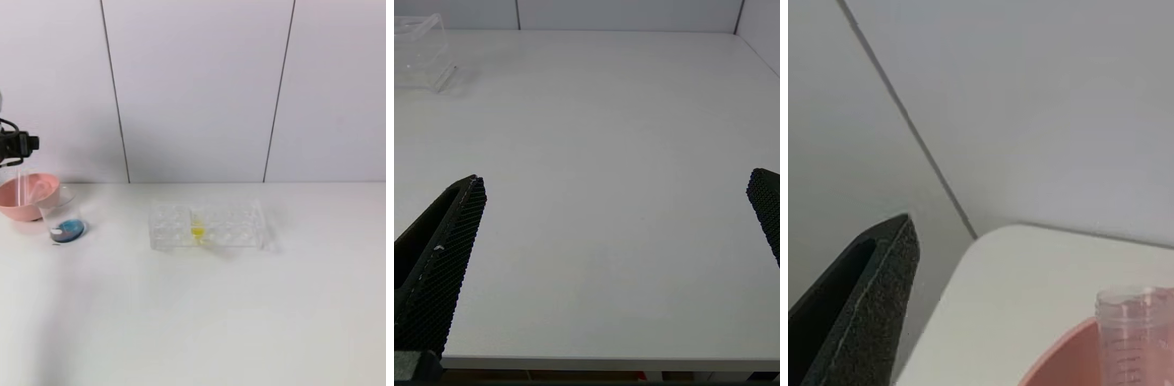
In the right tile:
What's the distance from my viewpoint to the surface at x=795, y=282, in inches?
about 26.4 inches
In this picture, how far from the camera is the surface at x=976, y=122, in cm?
about 33.8 centimetres
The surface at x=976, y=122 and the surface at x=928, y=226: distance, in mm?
about 134 millimetres
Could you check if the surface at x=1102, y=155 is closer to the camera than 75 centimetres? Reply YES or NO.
YES
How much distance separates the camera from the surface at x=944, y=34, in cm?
about 29.8 centimetres
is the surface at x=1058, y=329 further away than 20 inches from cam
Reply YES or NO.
NO
